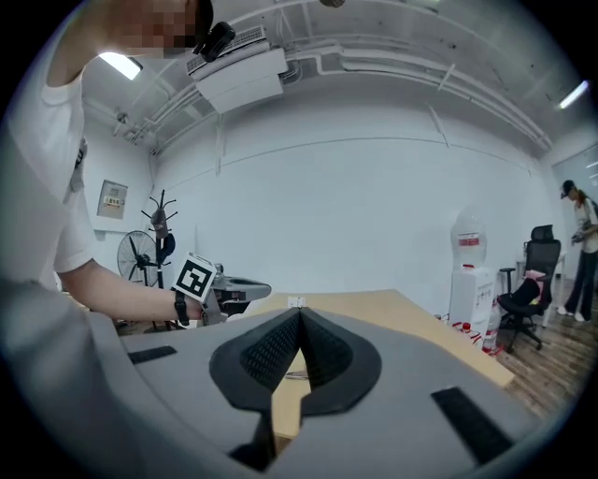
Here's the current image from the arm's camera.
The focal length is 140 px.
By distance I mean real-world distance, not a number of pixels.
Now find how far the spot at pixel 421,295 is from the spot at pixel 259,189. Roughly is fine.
181 centimeters

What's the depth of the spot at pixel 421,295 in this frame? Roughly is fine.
96 centimeters

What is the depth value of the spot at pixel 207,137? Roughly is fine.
163 centimeters

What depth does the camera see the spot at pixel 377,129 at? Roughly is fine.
115 centimeters

